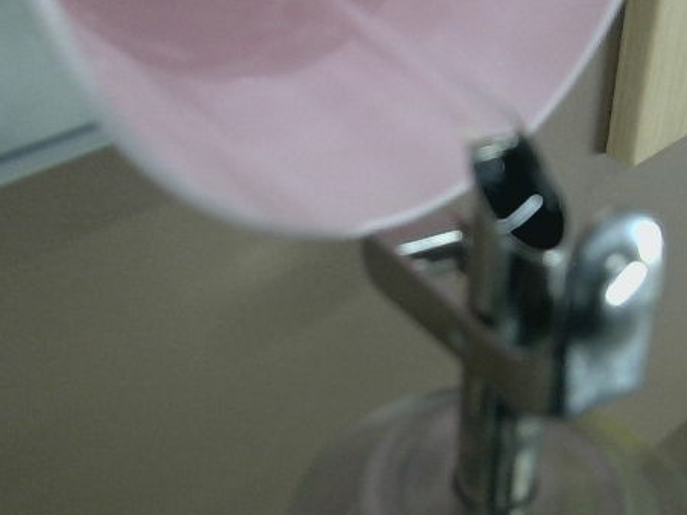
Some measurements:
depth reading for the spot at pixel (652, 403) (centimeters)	57.8
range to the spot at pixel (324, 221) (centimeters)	8.6
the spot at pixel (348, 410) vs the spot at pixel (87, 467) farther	spot at pixel (348, 410)
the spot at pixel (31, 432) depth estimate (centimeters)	23.1
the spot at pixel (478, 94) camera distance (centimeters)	10.0
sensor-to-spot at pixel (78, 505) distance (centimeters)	25.8
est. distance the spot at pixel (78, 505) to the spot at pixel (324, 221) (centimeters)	21.8
